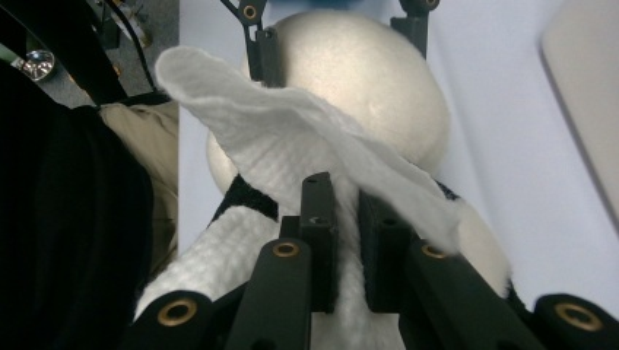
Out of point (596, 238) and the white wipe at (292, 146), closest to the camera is the white wipe at (292, 146).
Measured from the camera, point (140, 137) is 38.2 centimetres away.
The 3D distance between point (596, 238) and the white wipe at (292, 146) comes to 24.2 centimetres.
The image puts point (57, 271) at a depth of 27.4 centimetres.
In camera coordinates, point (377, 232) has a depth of 7.7 centimetres.
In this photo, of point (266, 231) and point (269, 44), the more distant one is point (269, 44).
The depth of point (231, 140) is 11.8 centimetres.
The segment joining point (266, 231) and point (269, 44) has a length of 7.6 centimetres.
